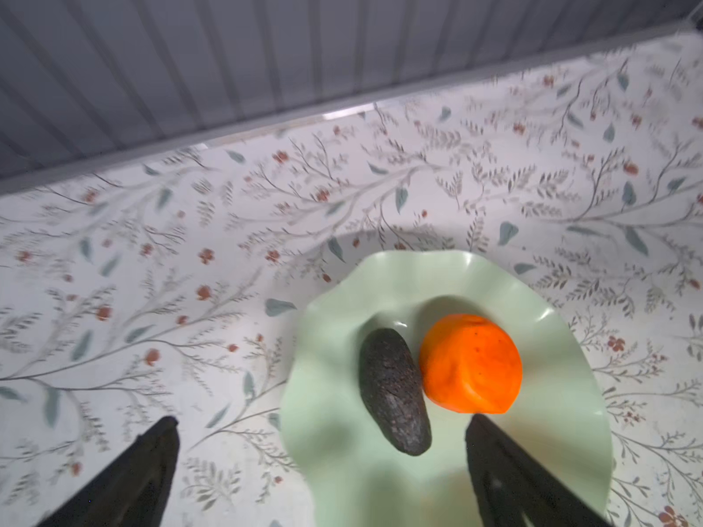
The correct sideways move for the gripper to line up with the pale green fruit bowl seen at [372, 485] is to the right.
Decreasing the gripper's distance from the orange seen at [469, 360] requires a lateral move to the right.
The move from the pale green fruit bowl seen at [372, 485] to the avocado seen at [390, 377] in camera left/right, up/down and forward/back is 13 mm right, 81 mm up and 4 mm back.
Along the image's vertical axis, the pale green fruit bowl seen at [372, 485] is displaced from the orange seen at [469, 360] in this direction: down.
